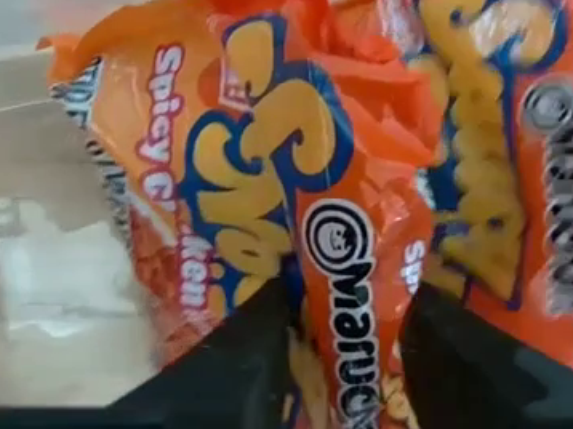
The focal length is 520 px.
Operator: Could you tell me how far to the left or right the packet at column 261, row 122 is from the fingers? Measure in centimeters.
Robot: 1.7 cm to the left, approximately.
